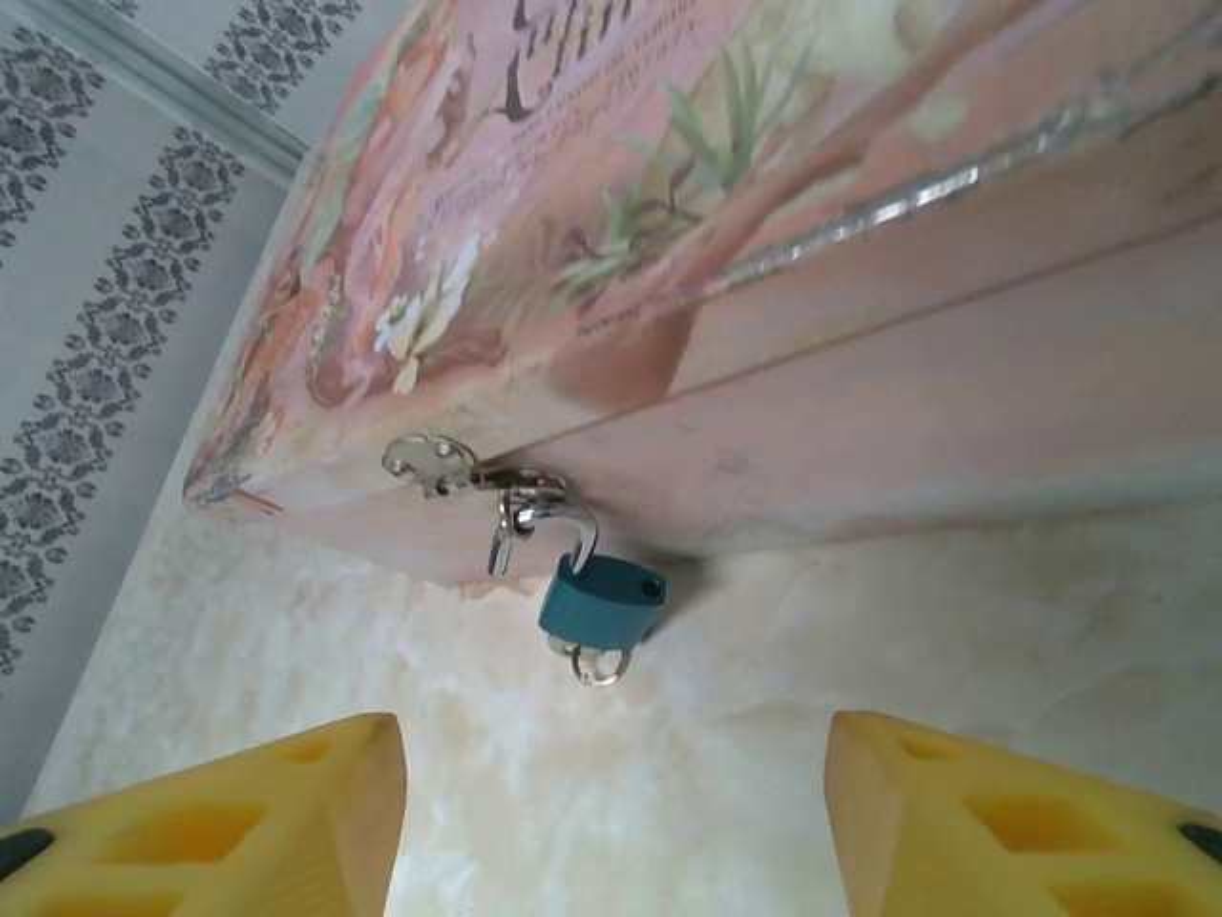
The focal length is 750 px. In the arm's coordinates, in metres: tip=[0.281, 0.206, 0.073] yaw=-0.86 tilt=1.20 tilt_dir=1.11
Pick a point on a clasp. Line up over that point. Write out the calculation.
Clasp: at (430, 461)
Where the gripper would land: (871, 807)
Offset right in the picture ≈ -0.034 m
Offset up in the picture ≈ 0.053 m
Picture right, in the arm's axes = (cos(yaw), sin(yaw)) = (cos(-0.86), sin(-0.86)) = (0.652, -0.758)
Picture up, in the arm's axes = (-sin(yaw), cos(yaw)) = (0.758, 0.652)
Move = offset right · picture right + offset up · picture up = -0.034 · (0.652, -0.758) + 0.053 · (0.758, 0.652) = (0.018, 0.060) m
New position = tip + move = (0.281, 0.206) + (0.018, 0.060) = (0.299, 0.266) m
Distance to move = √(0.018² + 0.060²) = 0.063 m
Already lined up (within 0.02 m)? 0.063 ≥ 0.02, so no
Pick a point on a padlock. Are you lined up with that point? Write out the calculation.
Padlock: at (602, 598)
Where the gripper would land: (871, 807)
Offset right in the picture ≈ -0.039 m
Offset up in the picture ≈ 0.042 m
Picture right, in the arm's axes = (cos(yaw), sin(yaw)) = (cos(-0.86), sin(-0.86)) = (0.652, -0.758)
Picture up, in the arm's axes = (-sin(yaw), cos(yaw)) = (0.758, 0.652)
Move = offset right · picture right + offset up · picture up = -0.039 · (0.652, -0.758) + 0.042 · (0.758, 0.652) = (0.006, 0.057) m
New position = tip + move = (0.281, 0.206) + (0.006, 0.057) = (0.287, 0.263) m
Distance to move = √(0.006² + 0.057²) = 0.057 m
Lined up (within 0.02 m)? 0.057 ≥ 0.02, so no
